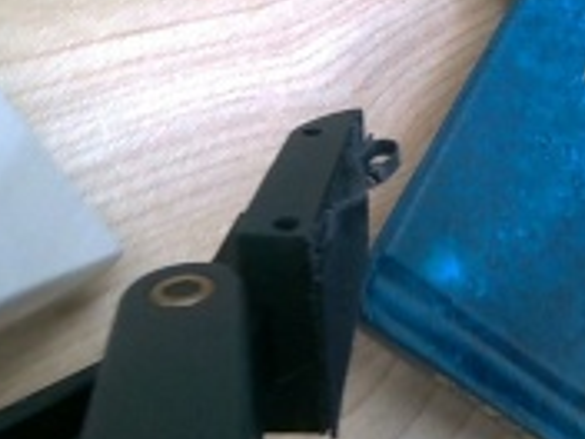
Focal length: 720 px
**Question:** Depth to the point at column 433, row 424, please. [cm] Digits only.
**Answer:** 14.0

**Question:** I need the actual distance from the point at column 357, row 414 to the point at column 433, row 424, not the on-screen one. [cm] Digits only.
**Answer:** 1.6

**Question:** depth from camera for the point at column 357, row 414
[cm] Digits only.
**Answer:** 13.6

**Question:** Estimate how far the point at column 367, row 84 lies from the point at column 403, row 257 in the physical scene. [cm] Digits only.
**Answer:** 5.0

**Question:** Between the point at column 211, row 167 and the point at column 526, row 221, what's the distance in cm? Digits only.
**Answer:** 5.8

